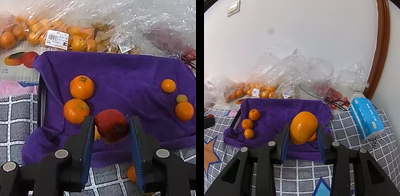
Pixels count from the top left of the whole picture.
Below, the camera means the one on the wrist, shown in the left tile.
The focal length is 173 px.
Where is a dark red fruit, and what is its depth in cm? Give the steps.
Position in the image: (112, 125)
Opposite edges: (97, 132), (126, 118)
Span in the image = sqrt((126 - 97)^2 + (132 - 118)^2) = 32 px
Physical span: about 2.2 cm
Depth = focal length * physical span / span in the image = 173 * 2.2 / 32 = 11.9 cm
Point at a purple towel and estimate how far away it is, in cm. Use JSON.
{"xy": [131, 75], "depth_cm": 37.7}
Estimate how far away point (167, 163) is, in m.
0.070
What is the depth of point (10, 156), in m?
0.206
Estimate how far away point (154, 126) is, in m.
0.307
